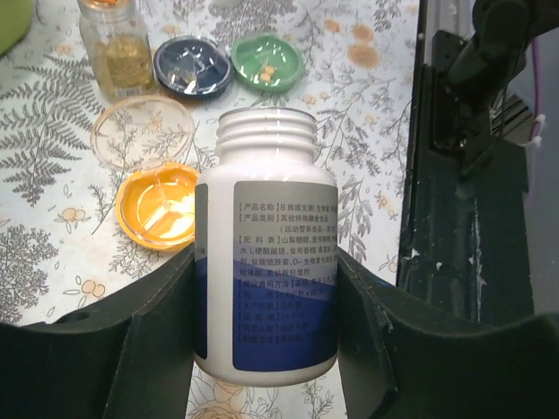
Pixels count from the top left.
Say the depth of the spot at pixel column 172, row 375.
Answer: Around 0.098 m.
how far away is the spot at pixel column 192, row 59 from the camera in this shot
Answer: Around 0.337 m.
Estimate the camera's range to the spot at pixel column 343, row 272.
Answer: Around 0.113 m.
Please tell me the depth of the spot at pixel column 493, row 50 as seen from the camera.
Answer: Around 0.339 m.
